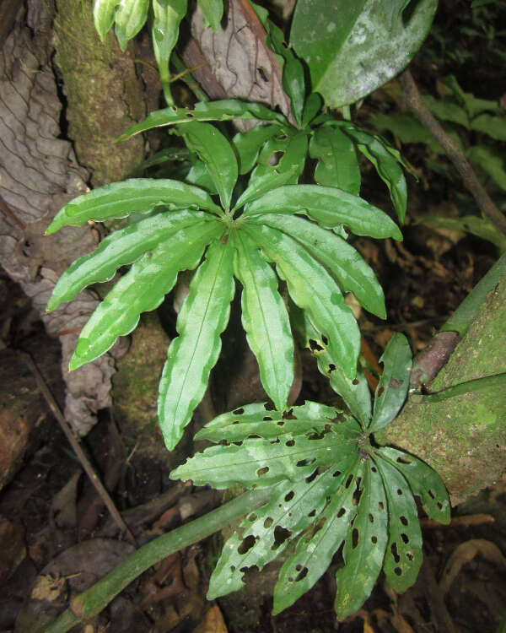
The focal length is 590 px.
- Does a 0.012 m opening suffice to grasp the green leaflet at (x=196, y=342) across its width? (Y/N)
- N.
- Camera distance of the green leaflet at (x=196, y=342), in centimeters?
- 33.8 cm from the camera.
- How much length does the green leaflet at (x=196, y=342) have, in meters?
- Approximately 0.130 m.
